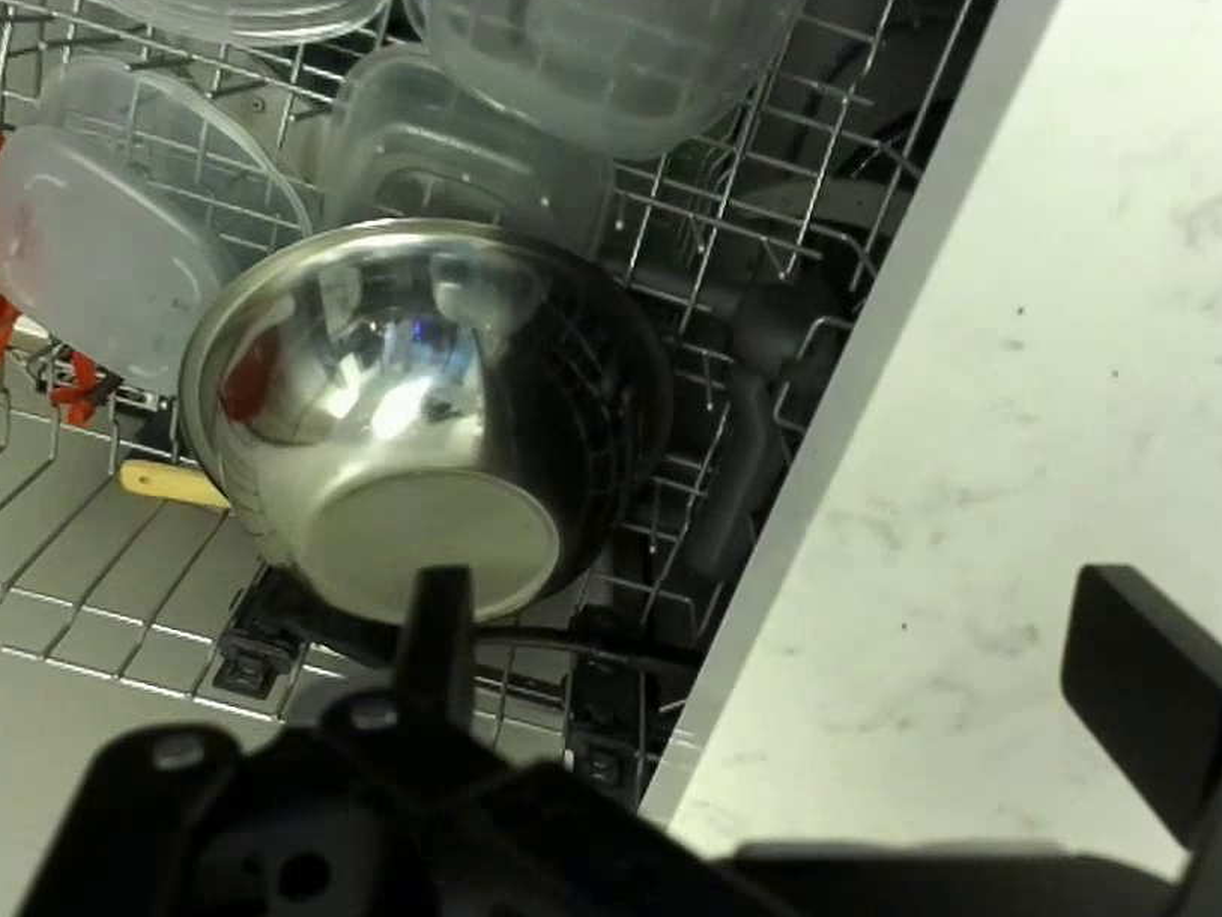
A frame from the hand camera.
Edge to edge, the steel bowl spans 24.1cm.
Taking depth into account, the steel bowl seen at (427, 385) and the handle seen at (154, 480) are 28.0cm apart.
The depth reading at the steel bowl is 56.1cm.
